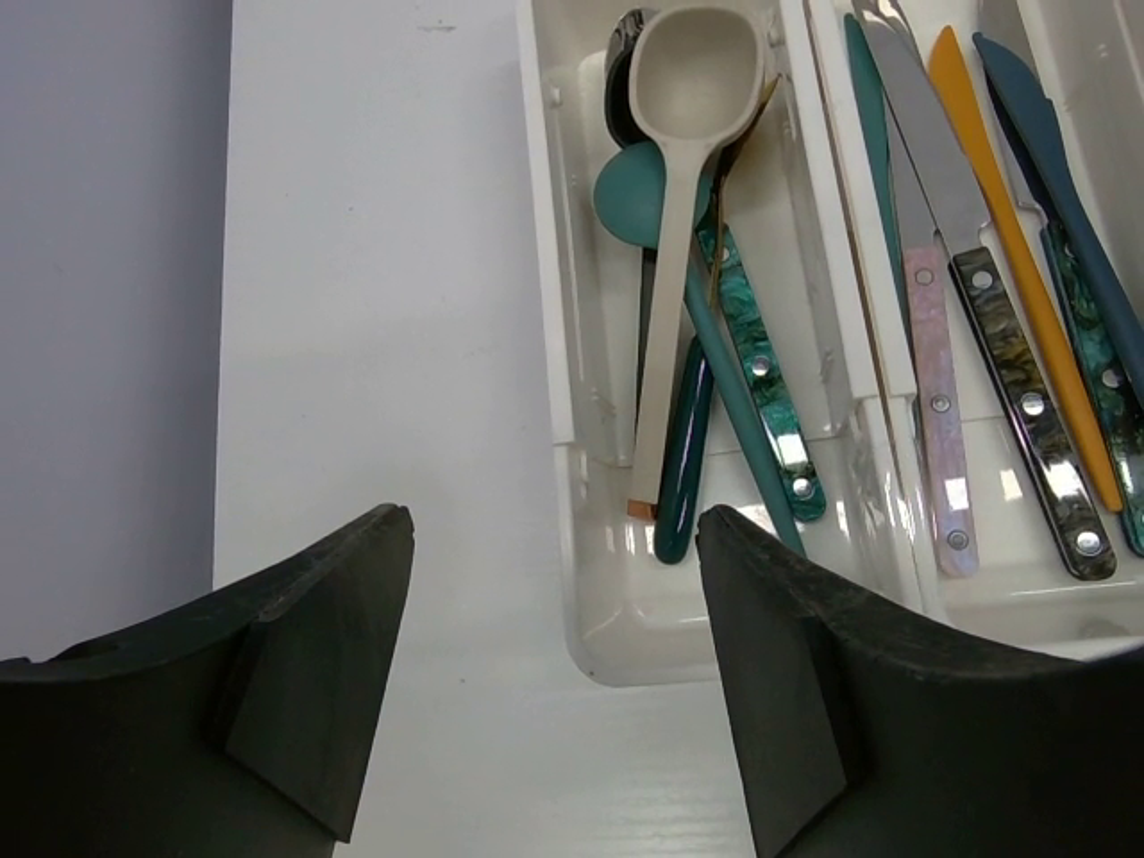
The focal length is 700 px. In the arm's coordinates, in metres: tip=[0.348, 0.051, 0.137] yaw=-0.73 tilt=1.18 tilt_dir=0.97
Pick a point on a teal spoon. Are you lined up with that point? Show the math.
Teal spoon: pixel (630, 186)
Spot straight below the gripper: (657, 563)
Error right in the picture ~ 0.004 m
Error up in the picture ~ 0.129 m
Picture right, in the arm's axes = (cos(yaw), sin(yaw)) = (cos(-0.73), sin(-0.73)) = (0.745, -0.667)
Picture up, in the arm's axes = (-sin(yaw), cos(yaw)) = (0.667, 0.745)
Move = error right * picture right + error up * picture up = 0.004 * (0.745, -0.667) + 0.129 * (0.667, 0.745) = (0.089, 0.093) m
Goal = tip + move = (0.348, 0.051) + (0.089, 0.093) = (0.437, 0.144) m
Distance to move = sqrt(0.089**2 + 0.093**2) = 0.129 m
Lined up (within 0.02 m)? 0.129 >= 0.02, so no
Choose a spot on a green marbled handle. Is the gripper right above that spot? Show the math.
Green marbled handle: pixel (737, 295)
Spot straight below the gripper: (657, 563)
Error right in the picture ~ 0.036 m
Error up in the picture ~ 0.094 m
Picture right, in the arm's axes = (cos(yaw), sin(yaw)) = (cos(-0.73), sin(-0.73)) = (0.745, -0.667)
Picture up, in the arm's axes = (-sin(yaw), cos(yaw)) = (0.667, 0.745)
Move = error right * picture right + error up * picture up = 0.036 * (0.745, -0.667) + 0.094 * (0.667, 0.745) = (0.090, 0.046) m
Goal = tip + move = (0.348, 0.051) + (0.090, 0.046) = (0.438, 0.097) m
Distance to move = sqrt(0.090**2 + 0.046**2) = 0.101 m
Lined up (within 0.02 m)? 0.101 >= 0.02, so no
